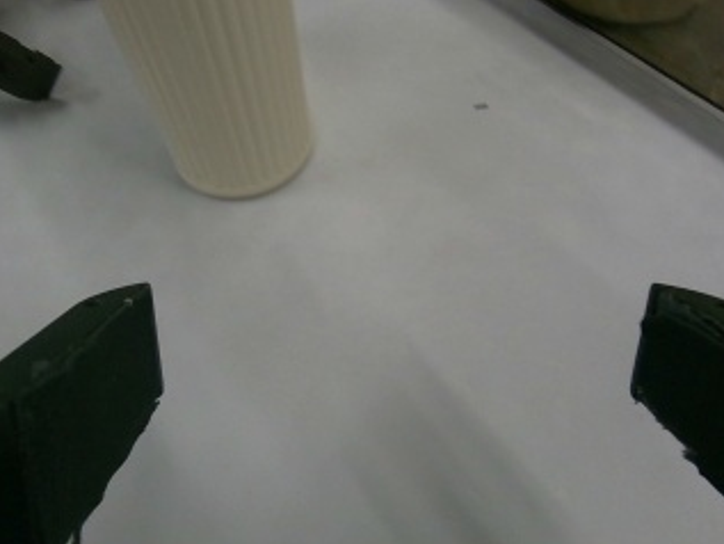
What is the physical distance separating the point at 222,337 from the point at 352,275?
0.048 meters

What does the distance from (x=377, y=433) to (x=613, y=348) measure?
79mm

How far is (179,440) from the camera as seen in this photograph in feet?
0.476

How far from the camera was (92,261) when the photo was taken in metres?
0.177

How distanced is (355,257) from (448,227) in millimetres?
36

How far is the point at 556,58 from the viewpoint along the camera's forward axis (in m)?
0.228

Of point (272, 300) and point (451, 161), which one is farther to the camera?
point (451, 161)

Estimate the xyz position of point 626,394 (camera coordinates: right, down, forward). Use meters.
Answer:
(0.079, 0.037, 0.150)

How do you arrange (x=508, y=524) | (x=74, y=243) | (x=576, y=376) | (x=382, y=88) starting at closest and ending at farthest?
(x=508, y=524), (x=576, y=376), (x=74, y=243), (x=382, y=88)

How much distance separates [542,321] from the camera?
0.533ft

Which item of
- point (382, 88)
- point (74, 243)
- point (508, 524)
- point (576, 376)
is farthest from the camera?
point (382, 88)

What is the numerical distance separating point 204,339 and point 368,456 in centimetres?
6.4

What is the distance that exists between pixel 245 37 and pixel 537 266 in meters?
0.120

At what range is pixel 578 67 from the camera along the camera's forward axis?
225mm

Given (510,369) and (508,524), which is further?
(510,369)

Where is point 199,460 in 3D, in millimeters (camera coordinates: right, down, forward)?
(-47, 55, 142)

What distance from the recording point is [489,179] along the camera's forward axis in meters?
0.192

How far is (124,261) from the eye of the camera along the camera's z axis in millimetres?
177

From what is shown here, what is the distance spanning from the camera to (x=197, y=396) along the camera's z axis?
0.152m

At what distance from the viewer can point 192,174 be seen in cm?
18.4

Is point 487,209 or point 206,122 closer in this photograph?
point 206,122

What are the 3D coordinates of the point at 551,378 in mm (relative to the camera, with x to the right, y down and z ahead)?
(58, 32, 153)

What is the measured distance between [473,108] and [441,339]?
108 mm
